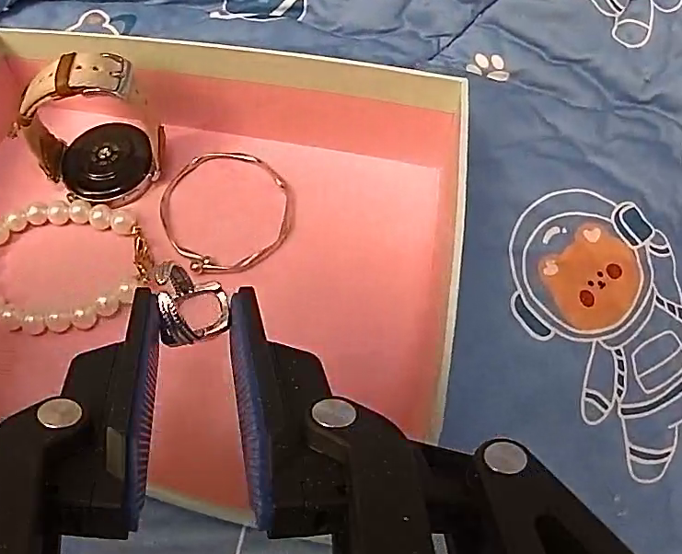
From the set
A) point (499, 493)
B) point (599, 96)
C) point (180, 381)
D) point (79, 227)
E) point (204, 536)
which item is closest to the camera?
point (499, 493)

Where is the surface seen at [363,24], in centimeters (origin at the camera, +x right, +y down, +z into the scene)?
(1.5, -12.1, 25.9)

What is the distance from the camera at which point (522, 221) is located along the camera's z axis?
213 millimetres

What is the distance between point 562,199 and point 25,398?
214 millimetres

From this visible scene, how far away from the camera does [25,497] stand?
2.38 inches

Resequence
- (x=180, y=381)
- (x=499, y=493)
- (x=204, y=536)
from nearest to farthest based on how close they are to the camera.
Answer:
(x=499, y=493) < (x=204, y=536) < (x=180, y=381)

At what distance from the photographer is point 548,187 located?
22.2 cm

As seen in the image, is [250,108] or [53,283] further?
[250,108]

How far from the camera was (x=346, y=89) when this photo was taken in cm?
19.6

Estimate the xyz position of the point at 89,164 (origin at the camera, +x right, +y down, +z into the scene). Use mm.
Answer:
(-99, -43, 205)

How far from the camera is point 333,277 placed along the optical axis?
0.658 ft

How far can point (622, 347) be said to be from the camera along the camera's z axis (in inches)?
7.48

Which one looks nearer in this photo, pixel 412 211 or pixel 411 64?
pixel 412 211

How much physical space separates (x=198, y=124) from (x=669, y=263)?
20.8cm

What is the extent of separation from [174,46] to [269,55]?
3.6 centimetres

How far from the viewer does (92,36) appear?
18.7 cm

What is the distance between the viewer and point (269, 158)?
0.22m

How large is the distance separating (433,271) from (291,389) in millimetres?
115

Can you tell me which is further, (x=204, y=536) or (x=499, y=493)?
(x=204, y=536)

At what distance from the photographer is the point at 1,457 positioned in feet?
0.21

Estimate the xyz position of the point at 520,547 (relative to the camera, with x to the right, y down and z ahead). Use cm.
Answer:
(2.5, 3.5, 6.4)

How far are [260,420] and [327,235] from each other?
12.7 cm
